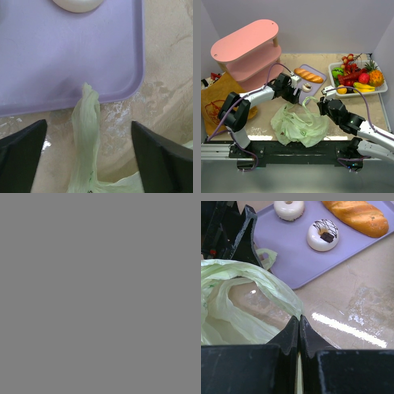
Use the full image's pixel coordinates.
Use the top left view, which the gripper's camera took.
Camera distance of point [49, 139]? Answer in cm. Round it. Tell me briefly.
From the viewpoint of this photo, point [49, 139] is 19 centimetres away.

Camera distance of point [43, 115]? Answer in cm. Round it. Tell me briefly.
From the viewpoint of this photo, point [43, 115] is 18 centimetres away.

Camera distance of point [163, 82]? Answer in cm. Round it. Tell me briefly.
From the viewpoint of this photo, point [163, 82] is 21 centimetres away.

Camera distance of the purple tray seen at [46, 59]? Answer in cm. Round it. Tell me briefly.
From the viewpoint of this photo, the purple tray seen at [46, 59] is 17 centimetres away.

